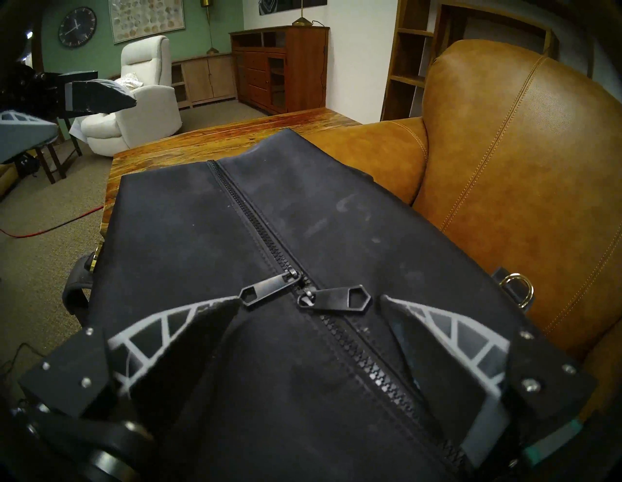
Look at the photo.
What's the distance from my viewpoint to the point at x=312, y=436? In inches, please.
The point at x=312, y=436 sits about 3.0 in away.
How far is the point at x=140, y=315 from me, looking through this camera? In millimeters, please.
105 mm or so.
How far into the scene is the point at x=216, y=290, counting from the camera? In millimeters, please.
Somewhere near 123 mm.
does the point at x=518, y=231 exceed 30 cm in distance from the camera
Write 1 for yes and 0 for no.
1
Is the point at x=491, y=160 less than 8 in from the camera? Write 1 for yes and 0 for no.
0
